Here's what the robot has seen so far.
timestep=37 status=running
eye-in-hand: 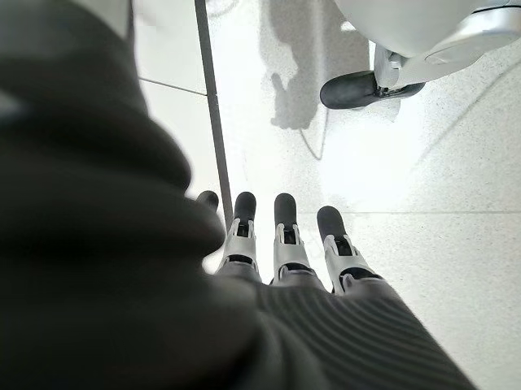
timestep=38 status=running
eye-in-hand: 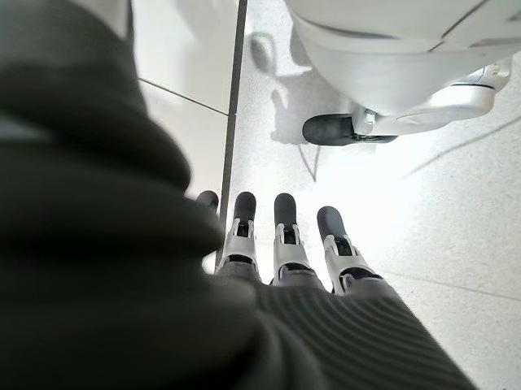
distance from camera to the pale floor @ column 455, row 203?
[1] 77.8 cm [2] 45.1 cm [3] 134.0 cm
[2]
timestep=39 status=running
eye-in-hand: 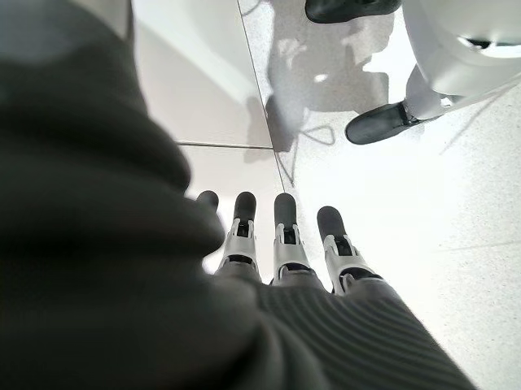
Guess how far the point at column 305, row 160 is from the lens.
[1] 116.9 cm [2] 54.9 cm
[2]
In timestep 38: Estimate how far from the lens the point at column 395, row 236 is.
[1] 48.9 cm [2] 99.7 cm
[1]
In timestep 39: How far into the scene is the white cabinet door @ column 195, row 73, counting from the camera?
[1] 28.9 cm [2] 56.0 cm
[1]
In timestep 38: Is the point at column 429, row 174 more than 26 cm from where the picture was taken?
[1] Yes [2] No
[1]
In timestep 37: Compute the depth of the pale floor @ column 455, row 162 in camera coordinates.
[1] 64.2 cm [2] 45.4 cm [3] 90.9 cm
[2]
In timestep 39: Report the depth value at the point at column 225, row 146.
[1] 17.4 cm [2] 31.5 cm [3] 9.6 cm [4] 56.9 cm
[2]
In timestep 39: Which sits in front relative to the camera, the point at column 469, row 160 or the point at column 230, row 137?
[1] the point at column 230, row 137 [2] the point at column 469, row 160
[1]
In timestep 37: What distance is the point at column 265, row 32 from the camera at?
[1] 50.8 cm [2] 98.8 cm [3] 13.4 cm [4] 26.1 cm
[1]
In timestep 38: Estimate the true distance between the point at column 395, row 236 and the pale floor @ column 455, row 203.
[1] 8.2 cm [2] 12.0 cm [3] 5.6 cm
[2]
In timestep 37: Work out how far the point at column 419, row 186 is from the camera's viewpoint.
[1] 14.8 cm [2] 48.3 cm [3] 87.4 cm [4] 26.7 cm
[2]
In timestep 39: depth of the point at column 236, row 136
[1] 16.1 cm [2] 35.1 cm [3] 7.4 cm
[2]
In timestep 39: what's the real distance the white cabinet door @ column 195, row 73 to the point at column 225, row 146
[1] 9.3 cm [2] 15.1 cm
[1]
